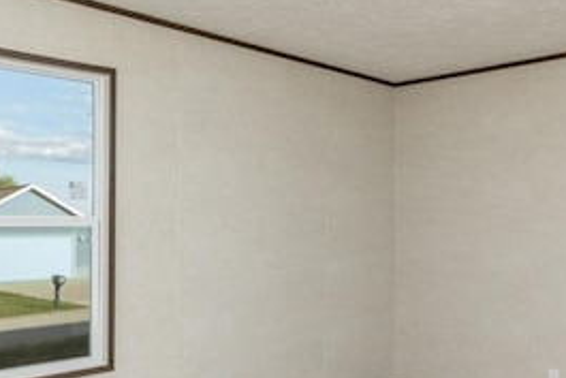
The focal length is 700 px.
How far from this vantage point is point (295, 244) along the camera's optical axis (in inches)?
194

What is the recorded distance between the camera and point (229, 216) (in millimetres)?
4520

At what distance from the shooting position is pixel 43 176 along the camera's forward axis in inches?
151

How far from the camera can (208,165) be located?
4.43 m

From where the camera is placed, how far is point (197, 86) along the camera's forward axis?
4397 millimetres

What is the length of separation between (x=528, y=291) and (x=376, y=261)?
49.6 inches

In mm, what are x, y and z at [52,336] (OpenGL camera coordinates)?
(-1180, -781, -3816)

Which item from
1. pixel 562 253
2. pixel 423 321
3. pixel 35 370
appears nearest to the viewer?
pixel 35 370

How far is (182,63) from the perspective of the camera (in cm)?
434

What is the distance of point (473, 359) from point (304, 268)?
4.82ft

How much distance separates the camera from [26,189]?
3787 mm

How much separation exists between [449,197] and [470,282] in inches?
26.9

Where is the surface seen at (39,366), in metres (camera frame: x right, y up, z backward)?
(-1.21, -0.91, -3.71)

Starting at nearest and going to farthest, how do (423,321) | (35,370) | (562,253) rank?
(35,370)
(562,253)
(423,321)

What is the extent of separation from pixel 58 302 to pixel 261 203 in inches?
56.2

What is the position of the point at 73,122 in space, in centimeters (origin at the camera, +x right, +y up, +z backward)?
(-109, 34, -397)

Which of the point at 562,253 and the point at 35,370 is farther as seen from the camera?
the point at 562,253

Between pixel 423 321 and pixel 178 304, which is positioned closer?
pixel 178 304

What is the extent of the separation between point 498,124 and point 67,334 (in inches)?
126

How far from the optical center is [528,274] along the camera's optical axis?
15.6 feet

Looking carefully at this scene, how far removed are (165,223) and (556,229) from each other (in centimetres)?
259

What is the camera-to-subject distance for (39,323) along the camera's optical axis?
3791mm

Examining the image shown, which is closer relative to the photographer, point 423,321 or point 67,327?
point 67,327
